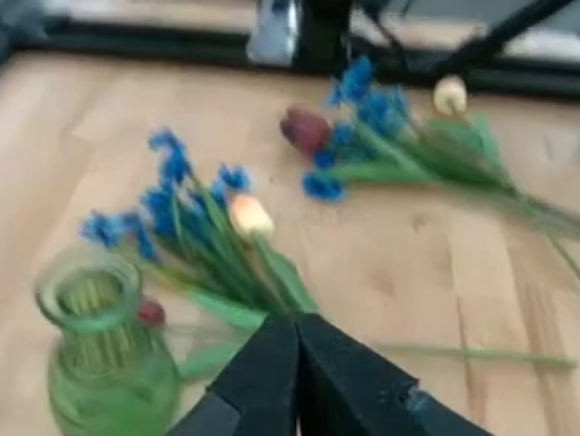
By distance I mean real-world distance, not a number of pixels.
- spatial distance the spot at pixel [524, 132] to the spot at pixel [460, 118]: 6.5 centimeters
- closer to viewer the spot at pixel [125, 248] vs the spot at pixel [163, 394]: The spot at pixel [163, 394]
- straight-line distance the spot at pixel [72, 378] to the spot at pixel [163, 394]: 5.3 centimeters
